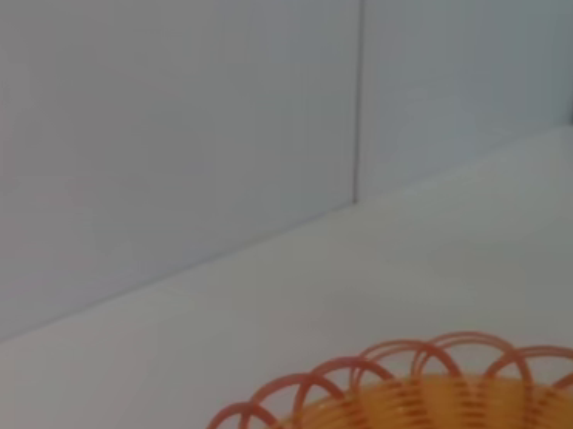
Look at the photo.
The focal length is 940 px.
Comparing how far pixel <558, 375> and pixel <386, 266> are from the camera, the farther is pixel <386, 266>.
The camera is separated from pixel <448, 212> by 68.4 centimetres.
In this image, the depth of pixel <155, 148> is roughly 52.6 centimetres.
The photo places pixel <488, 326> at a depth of 50.1 centimetres.
